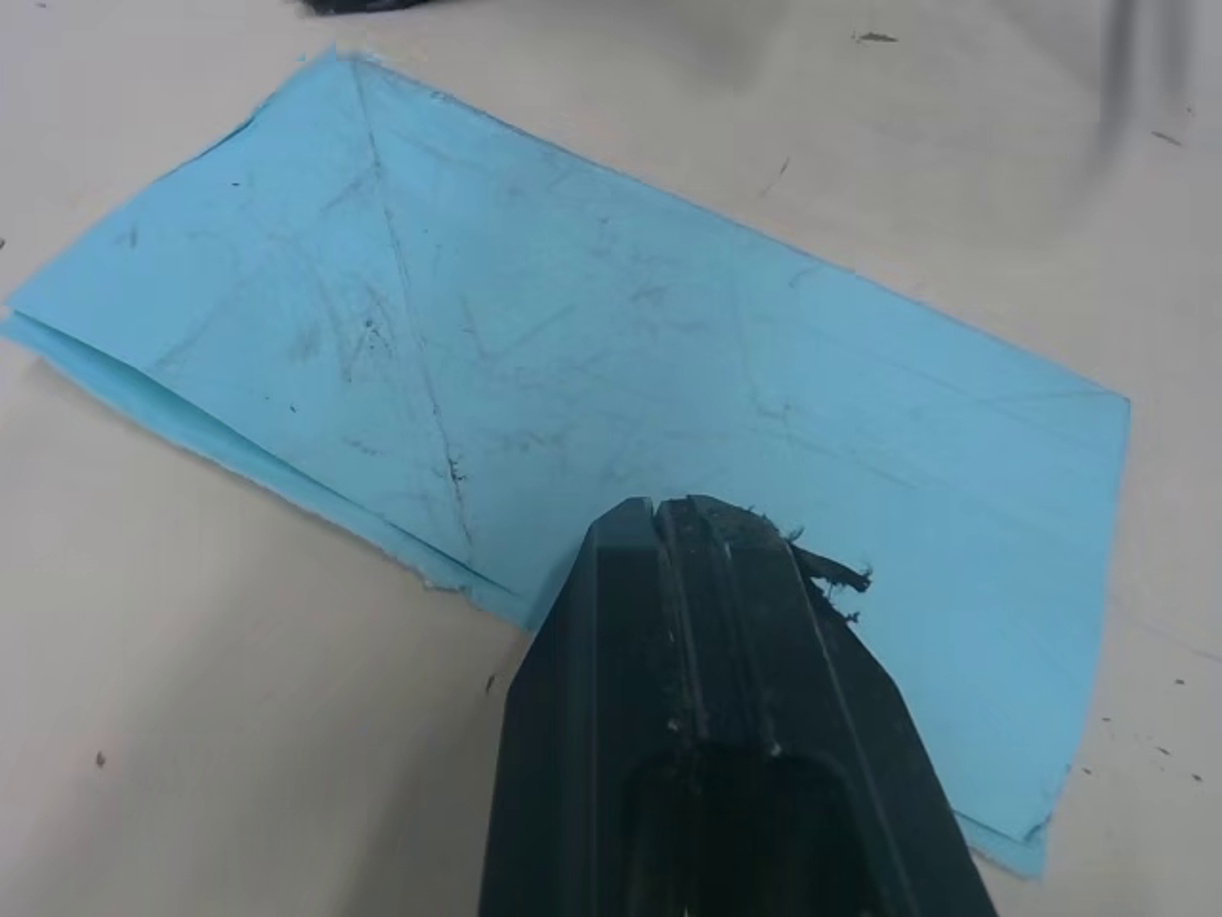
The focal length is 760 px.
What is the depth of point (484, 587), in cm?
9.4
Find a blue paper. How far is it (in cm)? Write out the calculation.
Position in the image: (434, 325)
Edge pixels: (154, 182), (1096, 647)
Size in pixels = √((1096 - 154)² + (647 - 182)²) = 1051 px
Actual size ≈ 15.4 cm
Distance from the camera = focal length × actual size / size in pixels = 760 × 15.4 / 1051 = 11.1 cm
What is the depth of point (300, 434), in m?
0.100
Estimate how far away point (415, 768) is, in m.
0.085
